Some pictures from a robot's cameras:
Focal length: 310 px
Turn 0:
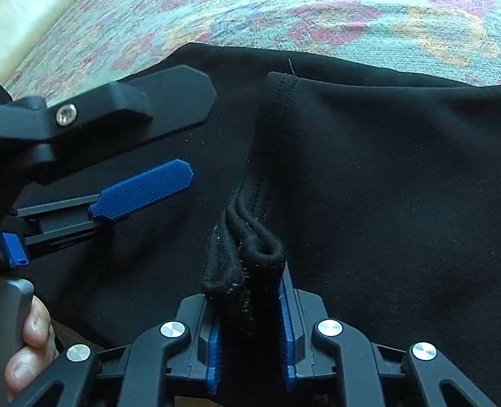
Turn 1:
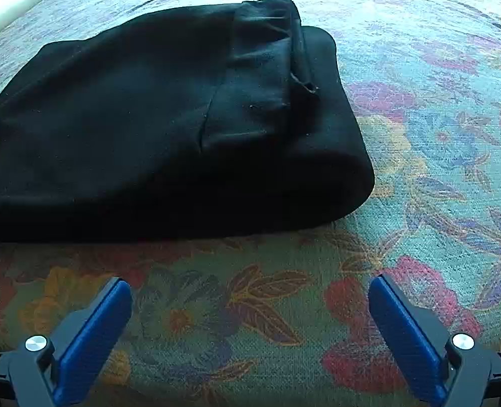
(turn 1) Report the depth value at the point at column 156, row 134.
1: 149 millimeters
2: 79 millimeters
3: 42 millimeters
1: 149 millimeters
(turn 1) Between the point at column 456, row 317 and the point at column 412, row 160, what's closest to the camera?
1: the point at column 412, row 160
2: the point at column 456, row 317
2: the point at column 456, row 317
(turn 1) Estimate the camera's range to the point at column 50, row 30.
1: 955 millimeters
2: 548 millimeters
2: 548 millimeters
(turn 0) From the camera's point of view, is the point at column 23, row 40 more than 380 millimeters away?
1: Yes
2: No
1: Yes
